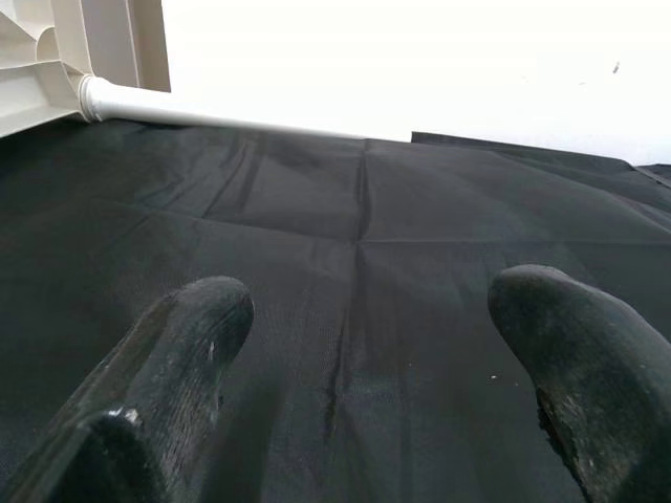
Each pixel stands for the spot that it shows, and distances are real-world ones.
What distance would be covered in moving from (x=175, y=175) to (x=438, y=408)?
29.7cm

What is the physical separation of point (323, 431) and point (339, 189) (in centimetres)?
23.7

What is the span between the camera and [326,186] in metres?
0.373

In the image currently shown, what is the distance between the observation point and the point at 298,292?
0.242 meters

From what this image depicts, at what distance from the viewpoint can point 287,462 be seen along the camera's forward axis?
0.505 ft

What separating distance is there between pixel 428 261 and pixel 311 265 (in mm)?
79

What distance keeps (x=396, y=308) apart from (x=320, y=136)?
29.0cm

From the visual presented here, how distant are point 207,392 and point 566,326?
0.211 feet

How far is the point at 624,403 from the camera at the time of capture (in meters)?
0.063

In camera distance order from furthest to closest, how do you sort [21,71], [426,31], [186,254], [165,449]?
[426,31]
[21,71]
[186,254]
[165,449]

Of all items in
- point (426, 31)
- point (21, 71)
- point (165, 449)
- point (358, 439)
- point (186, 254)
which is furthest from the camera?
point (426, 31)

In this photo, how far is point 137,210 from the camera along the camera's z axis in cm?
30.9

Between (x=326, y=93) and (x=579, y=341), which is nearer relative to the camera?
(x=579, y=341)

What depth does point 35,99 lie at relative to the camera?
15.02 inches

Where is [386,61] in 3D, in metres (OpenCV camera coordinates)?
(0.060, -0.214, 0.492)

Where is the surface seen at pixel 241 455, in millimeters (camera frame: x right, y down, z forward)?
(-34, 78, 154)

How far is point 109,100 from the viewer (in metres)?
0.440

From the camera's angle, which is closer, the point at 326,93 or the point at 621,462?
the point at 621,462

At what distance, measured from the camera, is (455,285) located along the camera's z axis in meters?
0.264

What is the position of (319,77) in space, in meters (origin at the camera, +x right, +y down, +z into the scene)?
(-0.019, -0.198, 0.500)

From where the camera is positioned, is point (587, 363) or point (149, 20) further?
point (149, 20)

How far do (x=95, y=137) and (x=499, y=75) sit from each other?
451 mm

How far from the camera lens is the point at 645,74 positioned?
48.7 centimetres
